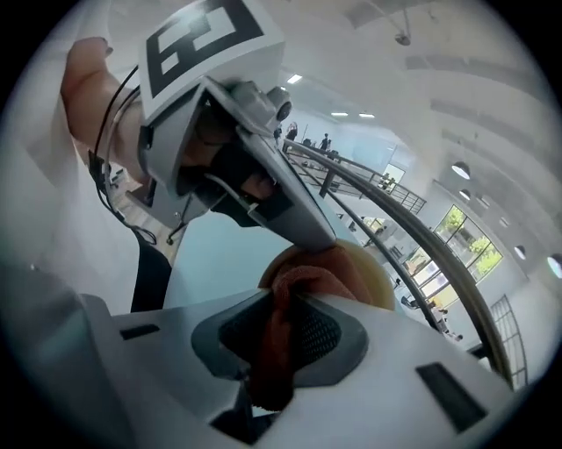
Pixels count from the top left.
Camera-to-point at (383, 153) range? (Unit: feet) -> 13.2 feet.
Camera-to-point at (376, 128) range? (Unit: feet) -> 12.5 feet.
Camera-to-point at (363, 202) range? (Unit: feet) -> 11.1 feet.
